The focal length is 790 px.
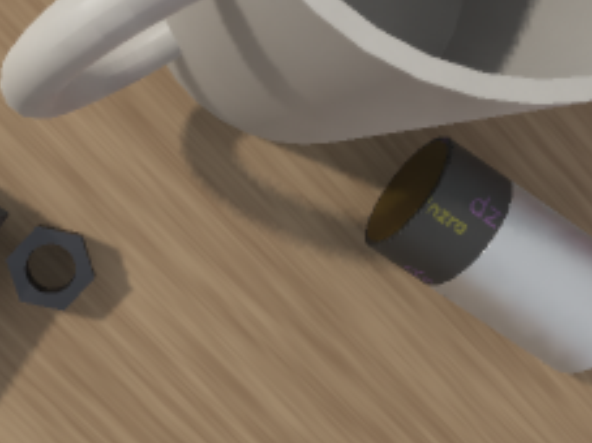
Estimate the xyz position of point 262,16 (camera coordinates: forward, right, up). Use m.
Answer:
(0.111, -0.005, 0.028)

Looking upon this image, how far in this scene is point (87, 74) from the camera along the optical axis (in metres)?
0.162

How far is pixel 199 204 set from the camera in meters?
0.208

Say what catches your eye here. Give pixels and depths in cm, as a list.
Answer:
- battery (507, 259): 19.3 cm
- nut (48, 293): 19.0 cm

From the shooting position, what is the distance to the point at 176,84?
0.205m

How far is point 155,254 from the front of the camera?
20.6 cm

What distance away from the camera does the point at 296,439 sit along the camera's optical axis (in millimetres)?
218

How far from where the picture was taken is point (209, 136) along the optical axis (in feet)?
0.681

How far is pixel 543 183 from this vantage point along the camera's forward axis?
0.757ft

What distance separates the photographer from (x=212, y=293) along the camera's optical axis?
0.210 m
